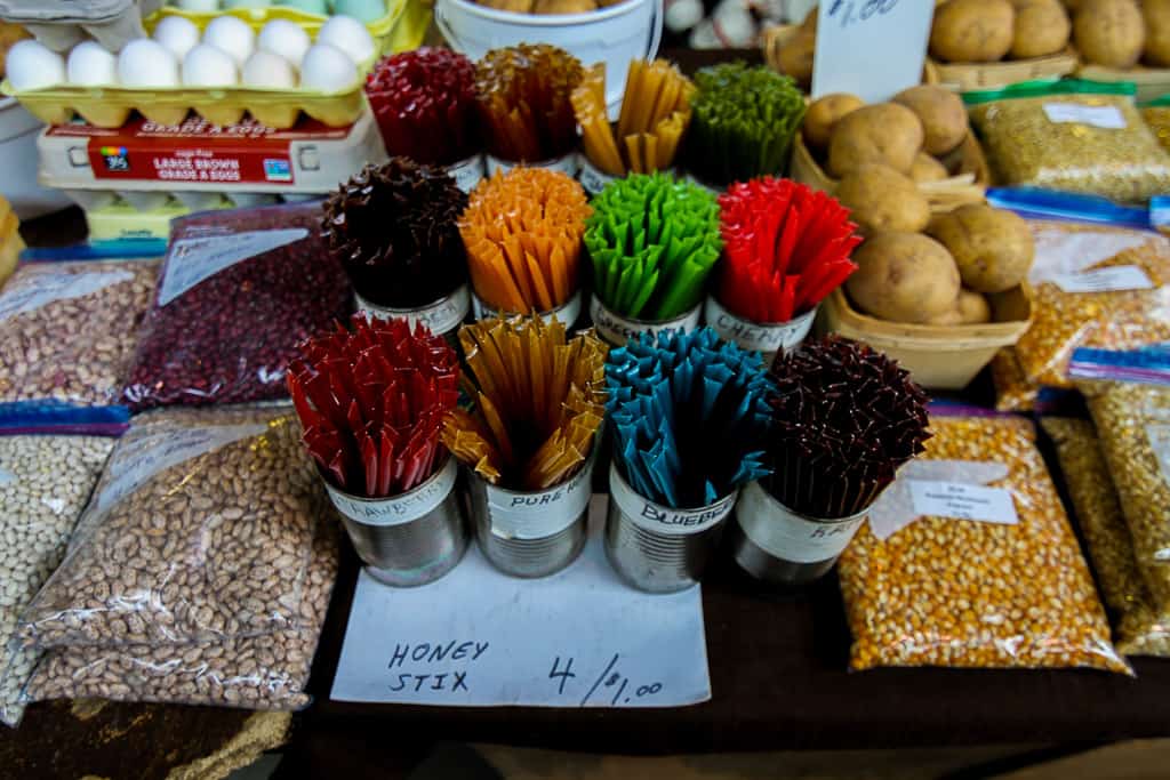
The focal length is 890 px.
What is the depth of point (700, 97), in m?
0.656
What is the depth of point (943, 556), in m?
0.564
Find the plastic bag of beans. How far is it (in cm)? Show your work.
Position in the image: (187, 535)
Endpoints: (38, 644), (302, 450)
Span in pixels = √((302 − 38)² + (644 − 450)²) = 328 px
Actual span ≈ 19.5 cm
Distance from the camera = focal length × actual span ÷ span in pixels = 890 × 19.5 ÷ 328 = 52.9 cm
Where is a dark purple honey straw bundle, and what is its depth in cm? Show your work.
Position in the image: (840, 427)
Endpoints: (815, 516), (864, 345)
Span in pixels = √((864 − 815)² + (516 − 345)²) = 178 px
Actual span ≈ 9.1 cm
Distance from the camera = focal length × actual span ÷ span in pixels = 890 × 9.1 ÷ 178 = 45.5 cm
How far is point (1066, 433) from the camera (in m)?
0.641
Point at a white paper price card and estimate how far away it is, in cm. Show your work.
Position in the image: (527, 637)
Endpoints: (344, 644), (702, 637)
Span in pixels = √((702 − 344)² + (644 − 637)²) = 358 px
Actual span ≈ 21.5 cm
Distance from the camera = focal length × actual span ÷ span in pixels = 890 × 21.5 ÷ 358 = 53.4 cm
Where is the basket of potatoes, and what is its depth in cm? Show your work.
Position in the image: (939, 292)
Endpoints: (823, 330), (1033, 255)
Span in pixels = √((1033 − 823)² + (330 − 255)²) = 223 px
Actual span ≈ 16.3 cm
Distance from the camera = focal length × actual span ÷ span in pixels = 890 × 16.3 ÷ 223 = 65.1 cm
